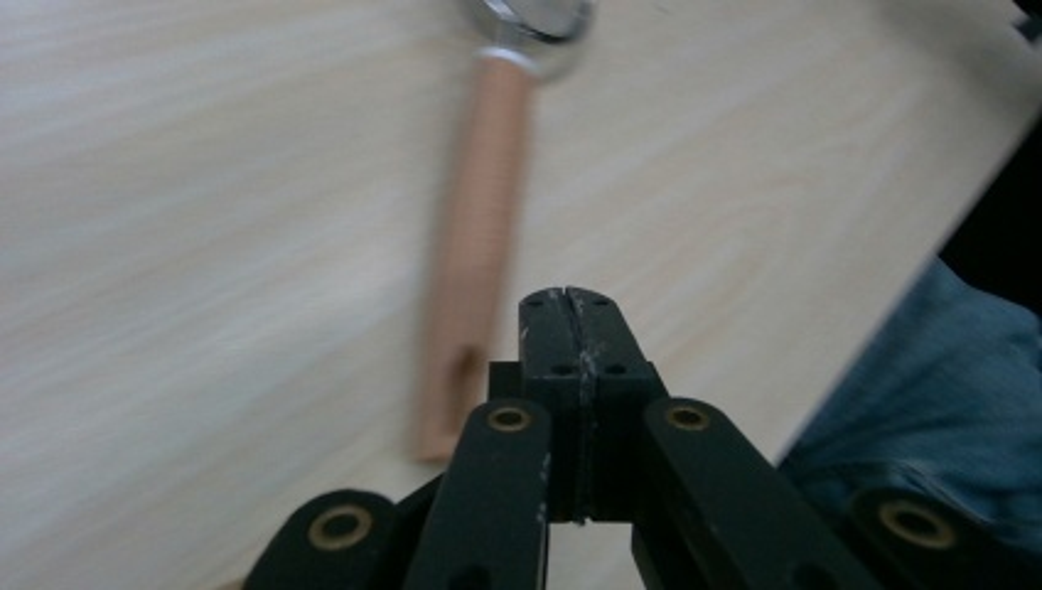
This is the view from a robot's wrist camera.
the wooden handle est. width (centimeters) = 2.0
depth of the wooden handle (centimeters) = 16.7
